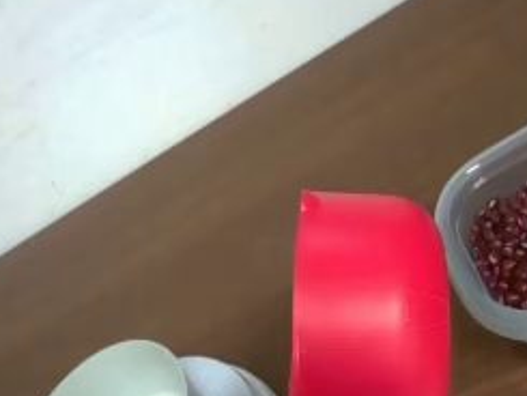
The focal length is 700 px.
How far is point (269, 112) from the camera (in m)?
0.642
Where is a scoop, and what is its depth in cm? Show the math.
Position in the image: (368, 315)
Endpoints: (294, 333), (449, 340)
Apparent span = sqrt((449 - 294)^2 + (340 - 333)^2) = 155 px
Actual span ≈ 2.1 cm
Depth = focal length * actual span / apparent span = 700 * 2.1 / 155 = 9.5 cm
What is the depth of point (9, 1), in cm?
58.0
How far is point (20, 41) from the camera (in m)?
0.603
